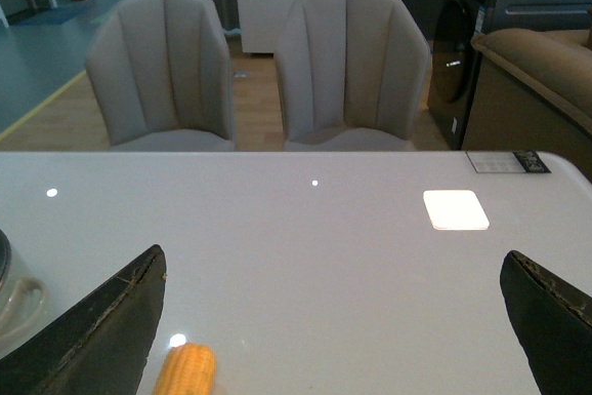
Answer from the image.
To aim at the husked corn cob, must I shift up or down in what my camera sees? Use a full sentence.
In the camera picture, the vertical way to aim at the husked corn cob is down.

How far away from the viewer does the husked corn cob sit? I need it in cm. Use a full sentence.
The distance from the camera to the husked corn cob is 37.0 centimeters.

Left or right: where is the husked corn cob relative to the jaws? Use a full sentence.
For alignment with the husked corn cob, the direction of travel is left.

